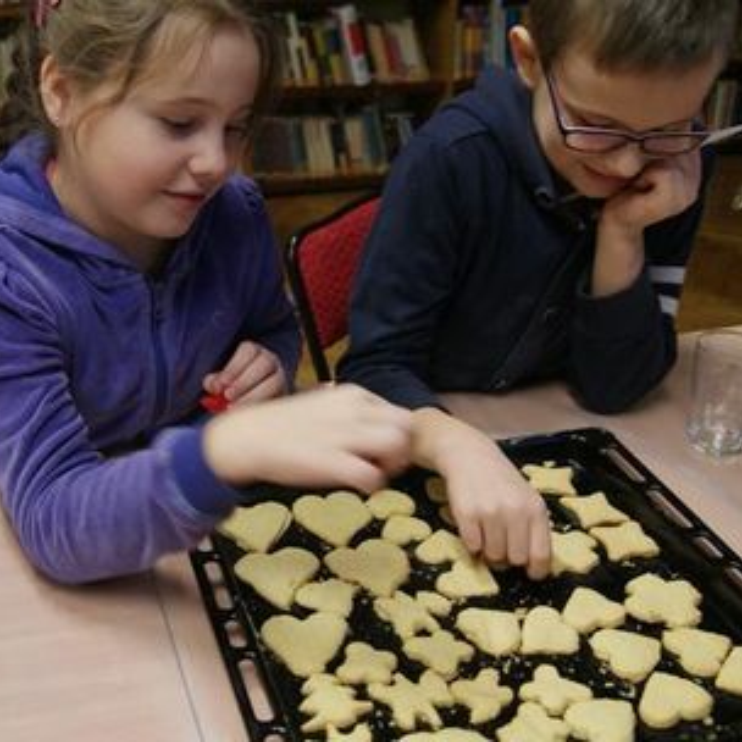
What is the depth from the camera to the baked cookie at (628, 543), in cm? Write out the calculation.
Edges: (589, 531), (659, 551)
Real size across the line of sight ≈ 6.6 cm
Size in pixels = sqrt((659 - 589)^2 + (551 - 531)^2) = 73 px
Focal length ≈ 1070 px
Depth = focal length * real size / size in pixels = 1070 * 6.6 / 73 = 96.7 cm
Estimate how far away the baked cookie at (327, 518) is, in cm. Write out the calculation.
Edges: (293, 518), (372, 518)
Real size across the line of sight ≈ 7.3 cm
Size in pixels = 372 - 293 = 79 px
Depth = focal length * real size / size in pixels = 1070 * 7.3 / 79 = 98.9 cm
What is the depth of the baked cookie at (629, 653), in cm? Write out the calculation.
Edges: (588, 642), (659, 662)
Real size across the line of sight ≈ 5.8 cm
Size in pixels = sqrt((659 - 588)^2 + (662 - 642)^2) = 74 px
Depth = focal length * real size / size in pixels = 1070 * 5.8 / 74 = 83.9 cm
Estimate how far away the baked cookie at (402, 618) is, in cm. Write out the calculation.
Edges: (373, 601), (440, 630)
Real size across the line of sight ≈ 6.0 cm
Size in pixels = sqrt((440 - 373)^2 + (630 - 601)^2) = 73 px
Depth = focal length * real size / size in pixels = 1070 * 6.0 / 73 = 87.9 cm
